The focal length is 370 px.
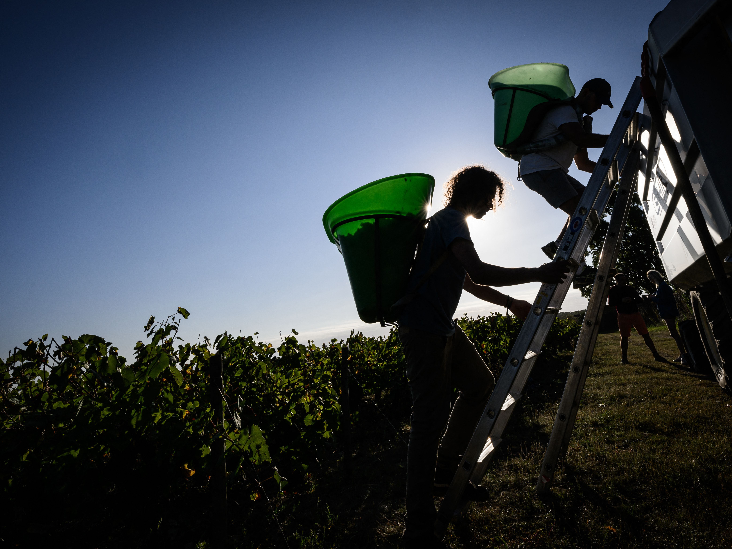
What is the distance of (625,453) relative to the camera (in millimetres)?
2939

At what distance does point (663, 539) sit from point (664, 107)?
2334mm

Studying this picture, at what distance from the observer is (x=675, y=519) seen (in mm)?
2003

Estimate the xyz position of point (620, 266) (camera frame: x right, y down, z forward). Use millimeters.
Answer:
(16155, -535, 24479)

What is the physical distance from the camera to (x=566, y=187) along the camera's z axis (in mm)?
2353

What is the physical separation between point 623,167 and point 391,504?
9.09 ft

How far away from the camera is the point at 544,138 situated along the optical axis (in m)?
2.36

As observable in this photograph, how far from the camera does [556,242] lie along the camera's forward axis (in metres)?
2.35

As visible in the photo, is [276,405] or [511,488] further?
[276,405]

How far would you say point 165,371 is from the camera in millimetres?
2496

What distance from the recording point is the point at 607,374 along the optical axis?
6670mm

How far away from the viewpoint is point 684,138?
2113 mm

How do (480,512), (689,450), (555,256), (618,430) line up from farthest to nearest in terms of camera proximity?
(618,430)
(689,450)
(480,512)
(555,256)

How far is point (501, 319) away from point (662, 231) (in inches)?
281

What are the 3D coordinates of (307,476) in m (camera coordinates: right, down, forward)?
(-0.58, 1.98, 3.64)

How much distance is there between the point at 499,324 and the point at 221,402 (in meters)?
8.74

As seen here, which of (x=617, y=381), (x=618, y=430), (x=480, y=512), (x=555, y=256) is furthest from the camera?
(x=617, y=381)

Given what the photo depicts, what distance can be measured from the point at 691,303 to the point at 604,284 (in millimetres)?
3340

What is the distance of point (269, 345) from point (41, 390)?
8.06 ft

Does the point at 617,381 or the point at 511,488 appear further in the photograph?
the point at 617,381

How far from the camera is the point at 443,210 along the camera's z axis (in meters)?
2.09

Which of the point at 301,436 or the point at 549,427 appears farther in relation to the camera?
the point at 549,427

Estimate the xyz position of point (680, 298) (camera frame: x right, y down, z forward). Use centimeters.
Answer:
(1402, 108, 1729)
